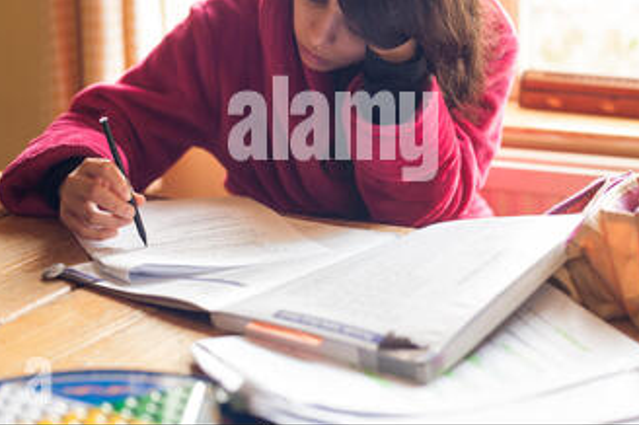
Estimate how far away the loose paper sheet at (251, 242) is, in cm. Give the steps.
Endpoints: (87, 254), (383, 232)
Physical size ≈ 30.8 cm
Size in pixels = √((383 - 87)² + (254 - 232)²) = 297 px
Focal length ≈ 910 px
Depth = focal length · physical size / size in pixels = 910 · 30.8 / 297 = 94.4 cm
